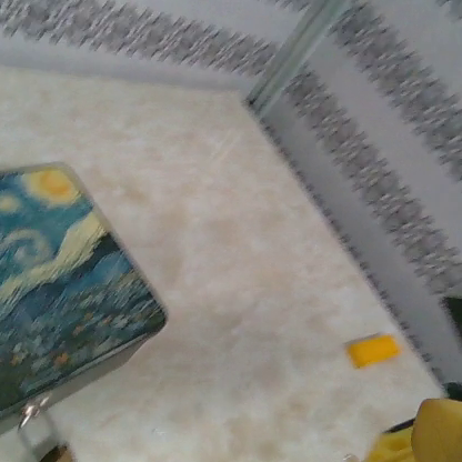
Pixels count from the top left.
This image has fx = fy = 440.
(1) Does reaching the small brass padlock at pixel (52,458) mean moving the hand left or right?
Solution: left
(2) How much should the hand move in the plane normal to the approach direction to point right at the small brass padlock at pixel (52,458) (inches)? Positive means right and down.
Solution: -4.1, 7.8
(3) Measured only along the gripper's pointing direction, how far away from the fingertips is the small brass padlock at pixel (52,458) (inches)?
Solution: 5.9
